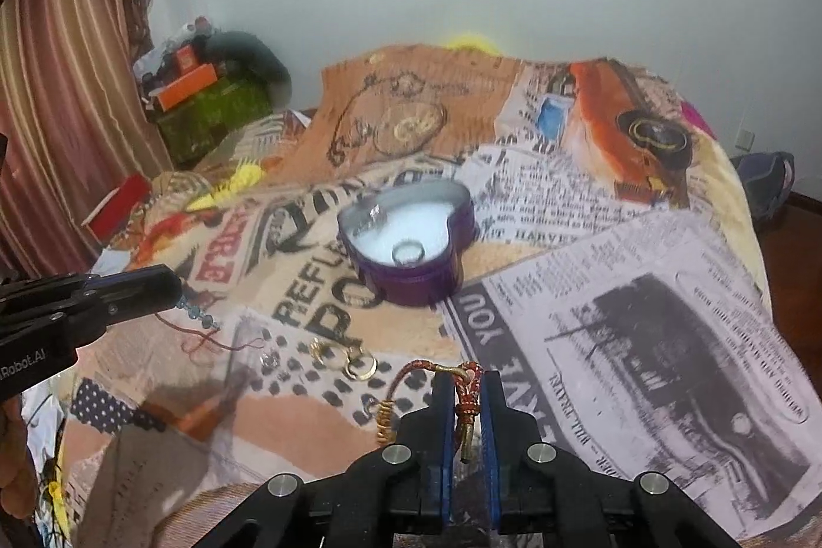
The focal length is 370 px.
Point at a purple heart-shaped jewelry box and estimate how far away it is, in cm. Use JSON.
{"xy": [420, 277], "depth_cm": 22.0}
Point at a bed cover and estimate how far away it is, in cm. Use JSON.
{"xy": [613, 293], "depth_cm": 21.8}
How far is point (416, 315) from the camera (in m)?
0.227
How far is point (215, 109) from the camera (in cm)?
117.3
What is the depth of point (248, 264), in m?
0.305
